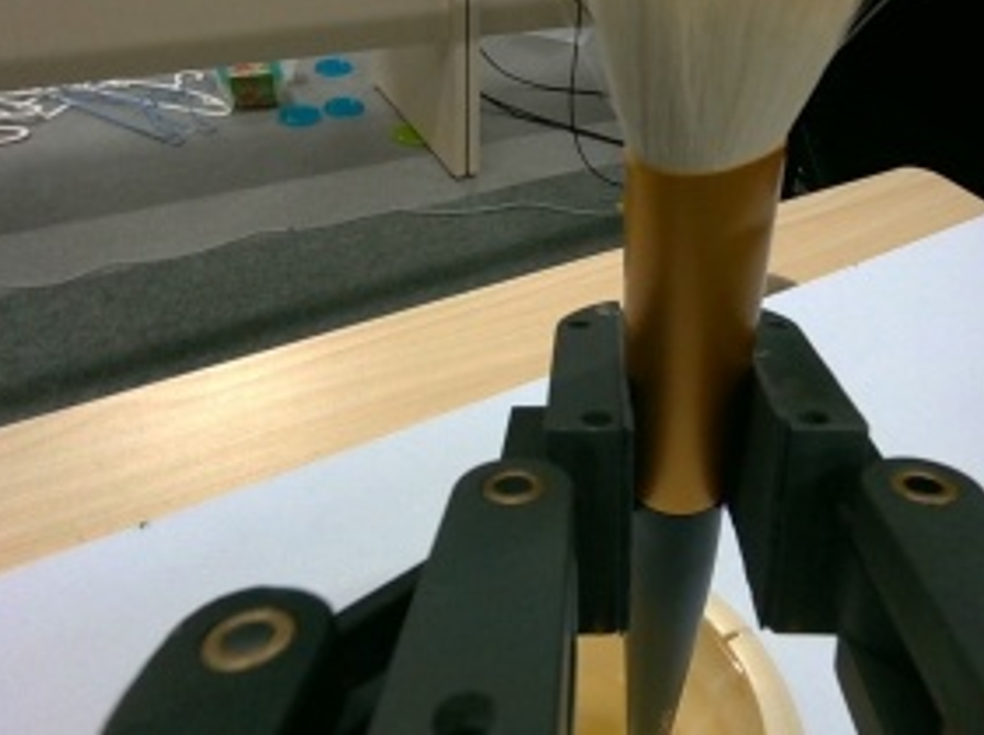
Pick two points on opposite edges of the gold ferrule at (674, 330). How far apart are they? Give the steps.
Actual size ~ 1.4 cm
Edge pixels: (628, 330), (754, 330)
Size in the image = 754 - 628 = 126 px
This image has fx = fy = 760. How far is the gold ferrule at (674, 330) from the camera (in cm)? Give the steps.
Depth = focal length * actual size / size in the image = 760 * 1.4 / 126 = 8.4 cm
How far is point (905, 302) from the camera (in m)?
0.455
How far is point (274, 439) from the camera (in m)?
0.353
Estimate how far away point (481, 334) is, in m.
0.425
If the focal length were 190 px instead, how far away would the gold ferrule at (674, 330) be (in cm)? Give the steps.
Depth = focal length * actual size / size in the image = 190 * 1.4 / 126 = 2.1 cm
